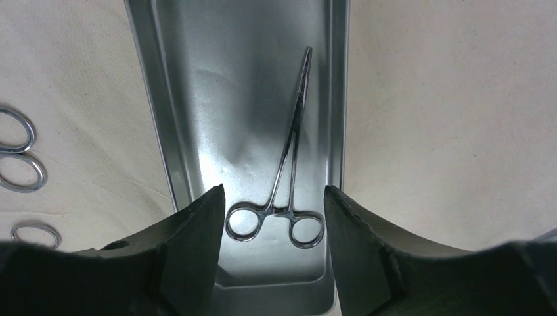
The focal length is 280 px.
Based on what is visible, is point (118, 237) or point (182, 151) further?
point (118, 237)

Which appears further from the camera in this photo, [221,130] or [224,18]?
[221,130]

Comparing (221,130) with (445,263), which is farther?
(221,130)

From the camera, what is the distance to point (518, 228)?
19.8 cm

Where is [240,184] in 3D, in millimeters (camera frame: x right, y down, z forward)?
(-22, 15, 175)

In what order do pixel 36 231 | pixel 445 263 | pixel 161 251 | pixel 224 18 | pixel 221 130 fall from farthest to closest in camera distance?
pixel 36 231, pixel 221 130, pixel 224 18, pixel 161 251, pixel 445 263

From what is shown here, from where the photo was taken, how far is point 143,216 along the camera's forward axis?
18.1cm

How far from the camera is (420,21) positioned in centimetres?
13.9

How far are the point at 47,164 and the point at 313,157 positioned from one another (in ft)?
0.510

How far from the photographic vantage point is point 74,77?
0.473ft

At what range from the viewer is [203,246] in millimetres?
103

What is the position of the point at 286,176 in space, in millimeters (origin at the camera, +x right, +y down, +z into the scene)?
(6, 10, 174)

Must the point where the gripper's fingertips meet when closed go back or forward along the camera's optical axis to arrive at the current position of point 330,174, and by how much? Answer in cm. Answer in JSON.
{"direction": "forward", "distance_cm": 2.4}

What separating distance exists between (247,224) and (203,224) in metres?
0.087

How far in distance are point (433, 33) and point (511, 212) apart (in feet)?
0.451

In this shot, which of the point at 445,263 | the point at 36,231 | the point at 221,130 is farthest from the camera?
the point at 36,231

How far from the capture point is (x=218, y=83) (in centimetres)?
14.9

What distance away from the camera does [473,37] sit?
14.3 centimetres

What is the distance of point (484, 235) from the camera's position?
0.654 ft

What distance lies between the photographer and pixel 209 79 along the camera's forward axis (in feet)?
0.486

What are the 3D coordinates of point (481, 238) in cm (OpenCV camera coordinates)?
(14.6, 5.7, 20.0)

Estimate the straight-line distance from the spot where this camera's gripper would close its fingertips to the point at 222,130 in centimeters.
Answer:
4.5

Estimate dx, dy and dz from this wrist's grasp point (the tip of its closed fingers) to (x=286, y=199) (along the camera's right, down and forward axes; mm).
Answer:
(8, 9, 31)

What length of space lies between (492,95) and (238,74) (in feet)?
0.461

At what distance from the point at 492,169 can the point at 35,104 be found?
267 millimetres

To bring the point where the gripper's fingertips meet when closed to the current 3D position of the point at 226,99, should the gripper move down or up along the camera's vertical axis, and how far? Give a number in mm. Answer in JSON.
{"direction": "up", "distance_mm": 49}

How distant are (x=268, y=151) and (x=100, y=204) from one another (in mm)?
111
